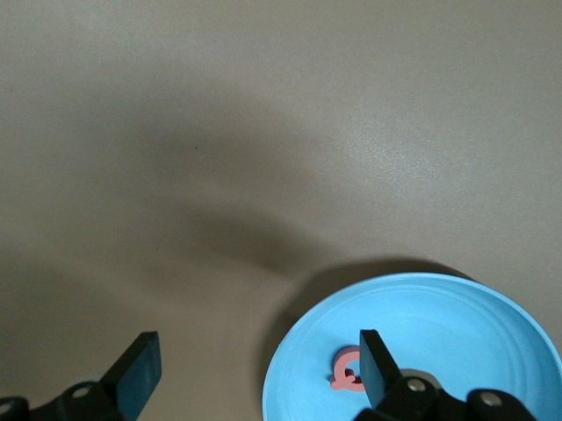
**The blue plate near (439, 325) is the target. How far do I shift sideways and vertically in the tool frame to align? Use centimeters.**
Right 11.7 cm, down 2.5 cm.

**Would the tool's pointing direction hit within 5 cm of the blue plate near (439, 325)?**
No.

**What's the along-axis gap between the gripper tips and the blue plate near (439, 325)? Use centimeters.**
About 6.1 cm.

